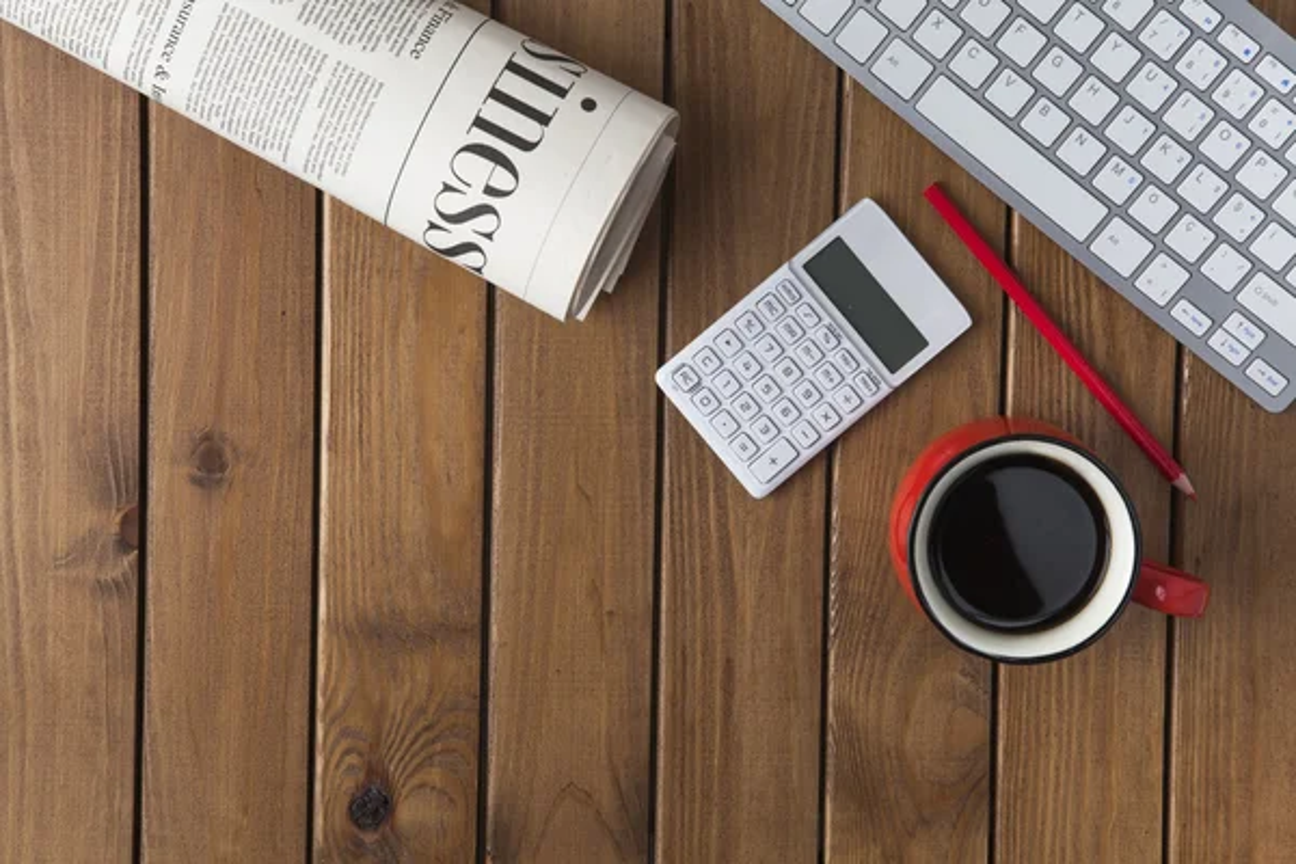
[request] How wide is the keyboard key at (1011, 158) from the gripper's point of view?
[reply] 87 mm.
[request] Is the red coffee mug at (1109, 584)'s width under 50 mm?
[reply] No.
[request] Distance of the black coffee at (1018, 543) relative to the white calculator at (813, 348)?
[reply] 115 mm.
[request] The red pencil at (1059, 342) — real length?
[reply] 167 mm.
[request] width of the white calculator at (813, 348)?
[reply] 68 mm.
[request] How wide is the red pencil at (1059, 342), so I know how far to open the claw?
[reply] 8 mm.
